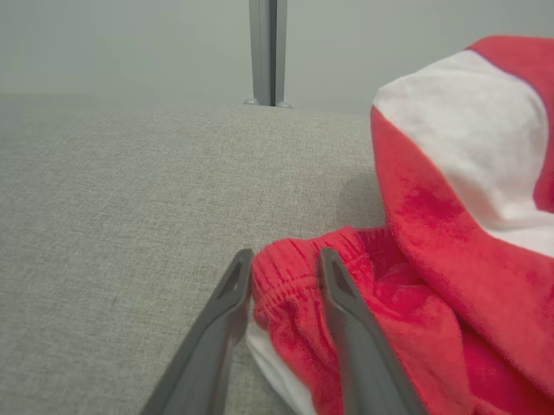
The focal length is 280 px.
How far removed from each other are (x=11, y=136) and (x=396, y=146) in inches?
11.78

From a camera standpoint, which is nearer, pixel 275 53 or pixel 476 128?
pixel 476 128

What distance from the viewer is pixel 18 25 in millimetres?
604

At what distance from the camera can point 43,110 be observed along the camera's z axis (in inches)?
11.35

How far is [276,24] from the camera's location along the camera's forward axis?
1.792ft

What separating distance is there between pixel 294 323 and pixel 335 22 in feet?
1.887

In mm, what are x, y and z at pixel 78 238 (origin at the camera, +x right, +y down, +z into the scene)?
(-107, 17, 152)

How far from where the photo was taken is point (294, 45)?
0.560 meters

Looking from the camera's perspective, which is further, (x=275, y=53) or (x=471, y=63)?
(x=275, y=53)

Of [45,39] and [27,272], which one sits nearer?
[27,272]

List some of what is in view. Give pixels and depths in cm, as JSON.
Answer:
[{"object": "white panel", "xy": [465, 132], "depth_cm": 9.6}, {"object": "gathered waistband", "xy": [286, 282], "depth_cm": 9.8}]

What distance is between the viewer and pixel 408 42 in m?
0.524

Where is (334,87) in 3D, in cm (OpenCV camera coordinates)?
(11.8, -24.3, 59.7)

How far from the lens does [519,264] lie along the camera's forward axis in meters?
0.089

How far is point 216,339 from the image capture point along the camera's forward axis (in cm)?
6.9

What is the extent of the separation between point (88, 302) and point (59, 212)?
0.242ft

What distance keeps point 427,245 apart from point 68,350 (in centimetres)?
14.3

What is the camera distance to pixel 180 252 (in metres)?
0.146
